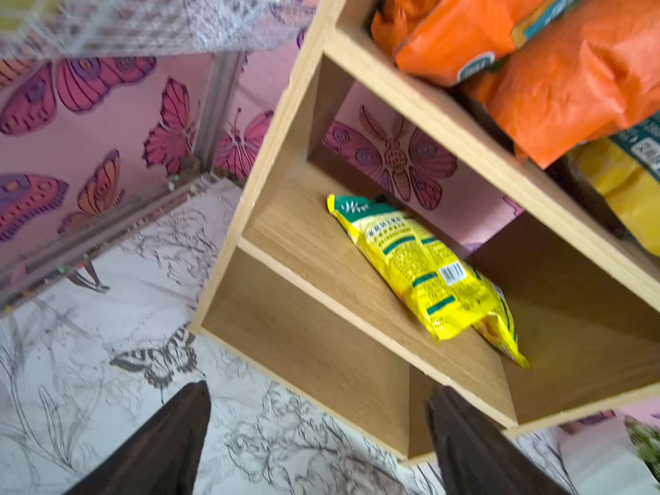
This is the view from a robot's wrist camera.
how far is the spot at x=278, y=383 from the spot at x=112, y=441 in real life
Report lengths in mm. 165 millimeters
Say how far the spot at x=213, y=175 is from the spot at x=409, y=159. Report lengths in mm. 374 millimeters
How far apart, point to point, are the spot at x=73, y=210 and the spot at x=52, y=173? Report lengths in mm. 70 millimeters
